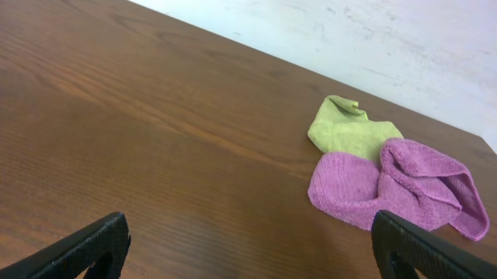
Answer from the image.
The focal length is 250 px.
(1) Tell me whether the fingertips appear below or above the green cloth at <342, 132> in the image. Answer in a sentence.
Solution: The fingertips appear below the green cloth at <342, 132> in the image.
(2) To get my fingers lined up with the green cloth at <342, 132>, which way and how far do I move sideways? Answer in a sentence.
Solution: The lateral move that lines the hand up with the green cloth at <342, 132> is 14.6 cm to the right.
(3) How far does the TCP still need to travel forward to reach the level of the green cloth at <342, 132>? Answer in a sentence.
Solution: The approach-axis offset between the TCP and the green cloth at <342, 132> is 28.4 cm.
